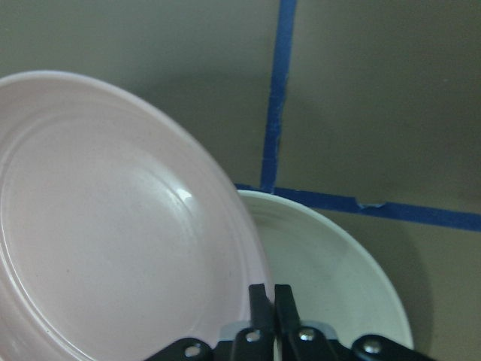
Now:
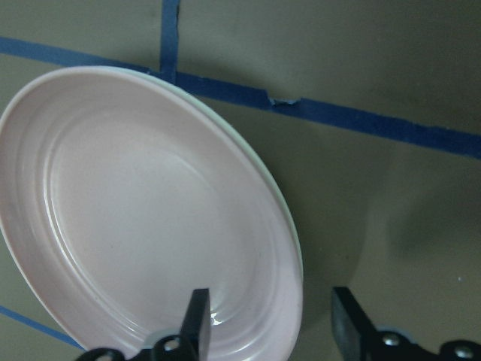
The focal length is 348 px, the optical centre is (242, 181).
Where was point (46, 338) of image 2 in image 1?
out of view
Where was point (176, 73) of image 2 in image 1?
[275, 188]
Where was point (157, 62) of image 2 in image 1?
[258, 180]
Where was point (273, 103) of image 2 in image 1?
[362, 207]
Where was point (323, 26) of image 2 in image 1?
[399, 149]
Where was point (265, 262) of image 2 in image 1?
hidden
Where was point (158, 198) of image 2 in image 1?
hidden
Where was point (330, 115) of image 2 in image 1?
[411, 214]
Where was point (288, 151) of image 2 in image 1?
[377, 245]
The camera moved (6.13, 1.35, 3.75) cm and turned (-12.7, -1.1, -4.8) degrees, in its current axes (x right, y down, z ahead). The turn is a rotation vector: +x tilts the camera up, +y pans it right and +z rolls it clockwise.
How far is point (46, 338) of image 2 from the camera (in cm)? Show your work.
Same point in image 1: out of view, so can't triangulate
Estimated depth ≈ 31.7 cm
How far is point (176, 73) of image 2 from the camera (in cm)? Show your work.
Same point in image 1: (275, 188)
Lens distortion: small
Corrected for the turn = (275, 188) rotated by (12.7, 1.1, 4.8) degrees = (285, 113)
Shift in x = 285 - 176 = 109 px
Pixels from centre = 285 - 242 = 43 px
Depth = (focal length · move right - pixels from centre · move ahead) / shift = (348 · 6.13 - 43 · 3.75) / 109 = (2133.24 - 161.25) / 109 = 1971.99 / 109 = 18.1 cm
